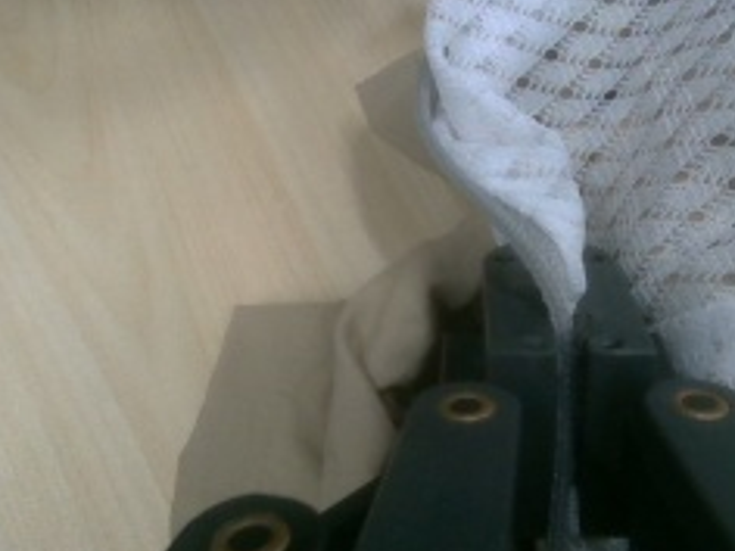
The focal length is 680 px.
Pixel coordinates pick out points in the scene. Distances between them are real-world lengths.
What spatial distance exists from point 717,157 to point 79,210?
6.43 inches

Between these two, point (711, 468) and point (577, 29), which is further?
point (577, 29)

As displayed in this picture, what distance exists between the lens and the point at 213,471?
6.73 inches

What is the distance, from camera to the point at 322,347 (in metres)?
0.18

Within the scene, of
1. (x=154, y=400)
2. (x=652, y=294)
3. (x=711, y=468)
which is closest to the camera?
(x=711, y=468)

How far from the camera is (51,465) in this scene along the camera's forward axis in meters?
0.17

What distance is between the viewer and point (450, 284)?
169 mm

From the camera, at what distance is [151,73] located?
0.20 metres

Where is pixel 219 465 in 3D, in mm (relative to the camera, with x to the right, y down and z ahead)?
(-34, 45, 171)

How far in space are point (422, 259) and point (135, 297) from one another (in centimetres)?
7.4

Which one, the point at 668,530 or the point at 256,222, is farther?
the point at 256,222

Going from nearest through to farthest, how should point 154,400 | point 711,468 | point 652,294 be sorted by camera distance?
1. point 711,468
2. point 652,294
3. point 154,400

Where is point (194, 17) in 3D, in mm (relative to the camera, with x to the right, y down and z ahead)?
(-50, -76, 206)

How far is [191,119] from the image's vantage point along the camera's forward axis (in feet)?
0.65

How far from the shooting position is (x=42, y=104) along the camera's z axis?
0.20 metres

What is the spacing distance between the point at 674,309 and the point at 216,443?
4.43 inches

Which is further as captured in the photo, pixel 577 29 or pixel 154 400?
pixel 154 400

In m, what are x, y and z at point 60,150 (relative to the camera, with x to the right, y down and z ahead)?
(-0.082, -0.034, 0.197)

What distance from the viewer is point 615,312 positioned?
0.273ft

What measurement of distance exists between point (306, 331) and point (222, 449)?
0.03 meters

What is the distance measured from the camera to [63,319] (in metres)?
0.18

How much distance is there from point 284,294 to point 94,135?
0.231 feet

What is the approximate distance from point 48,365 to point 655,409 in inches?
6.18
